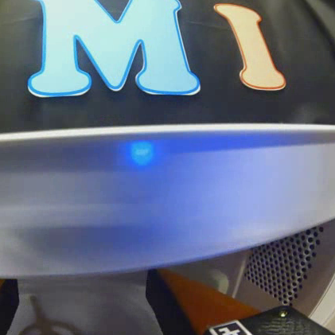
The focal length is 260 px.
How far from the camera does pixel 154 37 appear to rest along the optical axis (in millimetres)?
462

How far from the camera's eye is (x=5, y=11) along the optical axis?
348 millimetres

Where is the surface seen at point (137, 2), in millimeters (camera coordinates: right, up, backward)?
(-30, 400, -452)

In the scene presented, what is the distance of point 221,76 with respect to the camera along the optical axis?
20.43 inches

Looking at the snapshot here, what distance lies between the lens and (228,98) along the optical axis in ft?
1.716

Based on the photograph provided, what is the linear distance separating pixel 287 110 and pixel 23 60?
59.1cm

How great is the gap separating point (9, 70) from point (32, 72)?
41mm

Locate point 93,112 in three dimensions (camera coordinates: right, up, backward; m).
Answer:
(-0.120, 0.107, -0.416)

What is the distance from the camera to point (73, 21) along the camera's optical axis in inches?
15.74

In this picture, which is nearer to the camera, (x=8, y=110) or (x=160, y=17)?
(x=8, y=110)

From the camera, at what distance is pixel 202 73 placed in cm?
50.1

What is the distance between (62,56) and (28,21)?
0.381ft

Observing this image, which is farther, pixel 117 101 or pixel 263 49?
pixel 263 49

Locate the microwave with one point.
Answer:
(75, 206)

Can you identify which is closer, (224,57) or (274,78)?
(224,57)

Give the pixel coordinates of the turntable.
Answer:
(75, 318)

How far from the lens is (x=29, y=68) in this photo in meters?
0.372

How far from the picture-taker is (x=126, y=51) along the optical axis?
17.26 inches

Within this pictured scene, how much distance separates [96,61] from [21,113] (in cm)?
17.2
